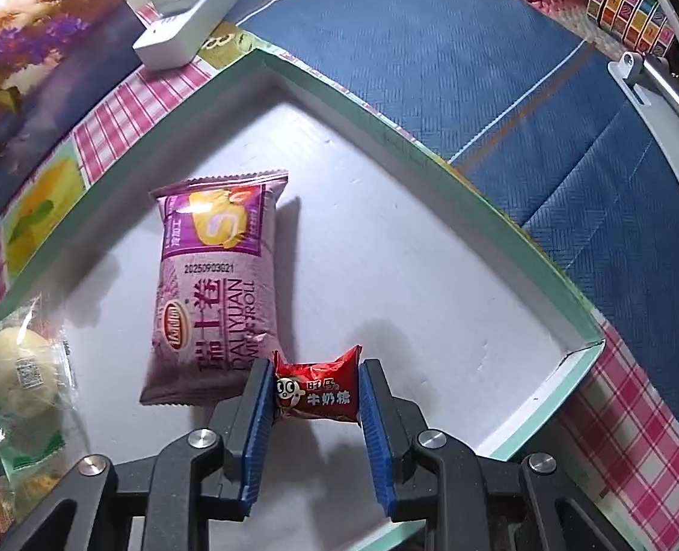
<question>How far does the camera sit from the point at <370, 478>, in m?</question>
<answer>0.133</answer>
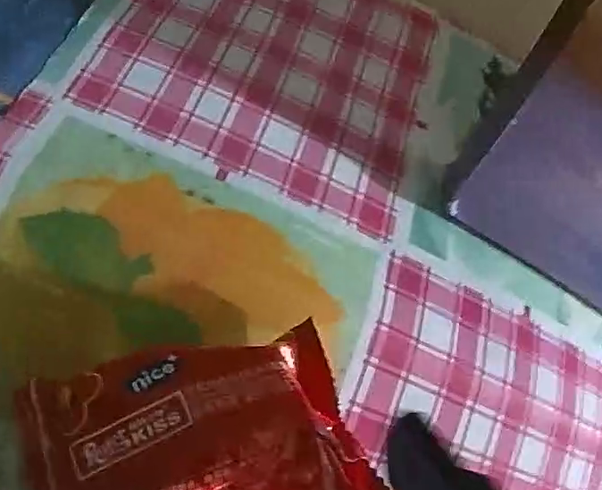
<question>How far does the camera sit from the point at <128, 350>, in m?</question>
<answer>0.142</answer>
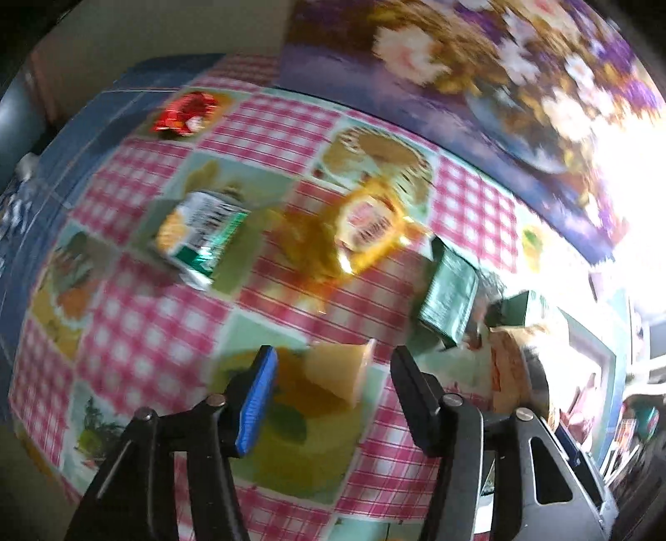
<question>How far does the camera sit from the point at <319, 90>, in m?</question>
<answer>0.252</answer>
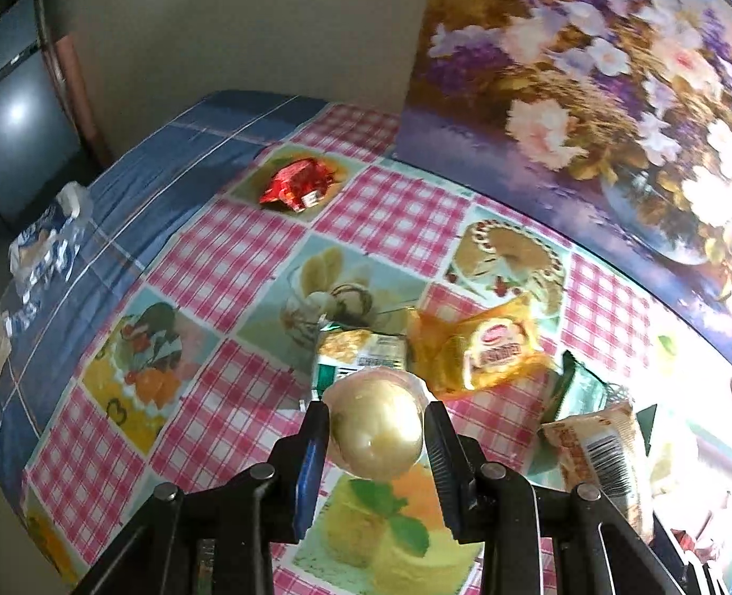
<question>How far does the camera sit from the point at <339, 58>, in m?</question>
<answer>0.399</answer>
